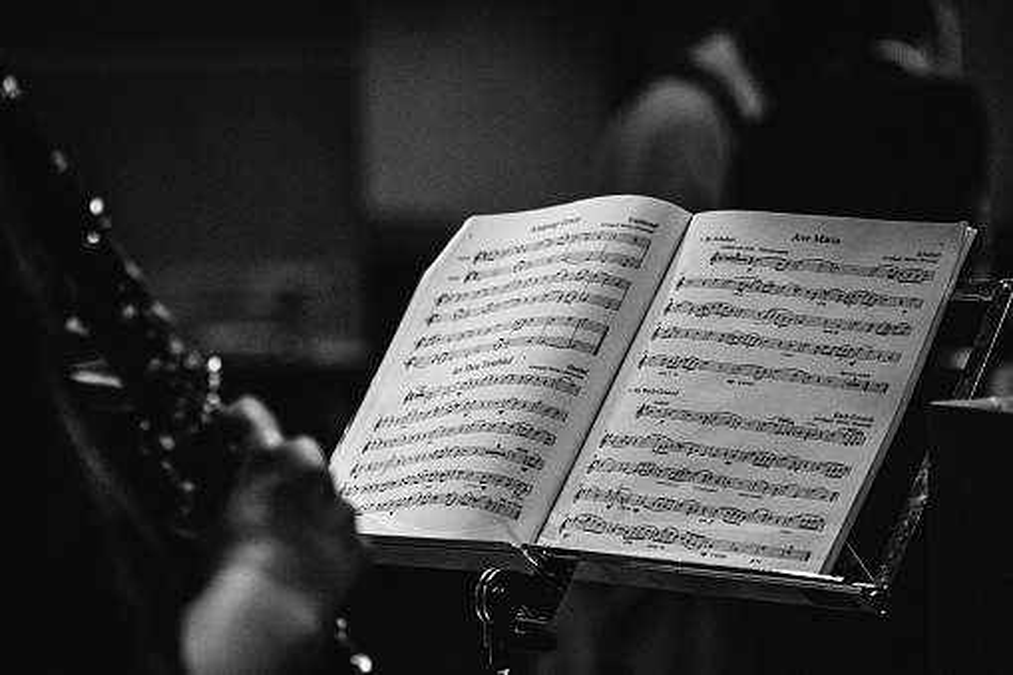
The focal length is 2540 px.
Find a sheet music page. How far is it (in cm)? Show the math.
Pixel: (759, 391)
Edges: (619, 550), (910, 224)
Size in the image = √((910 − 619)² + (550 − 224)²) = 437 px
Real size ≈ 31.4 cm
Distance from the camera = focal length × real size / size in the image = 2540 × 31.4 / 437 = 182.5 cm
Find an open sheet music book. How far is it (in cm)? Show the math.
Pixel: (647, 381)
Edges: (337, 447), (934, 327)
Size in the image = √((934 − 337)² + (447 − 327)²) = 609 px
Real size ≈ 44.9 cm
Distance from the camera = focal length × real size / size in the image = 2540 × 44.9 / 609 = 187.3 cm
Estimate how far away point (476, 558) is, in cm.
188.1
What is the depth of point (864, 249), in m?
1.85
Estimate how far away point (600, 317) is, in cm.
192.9
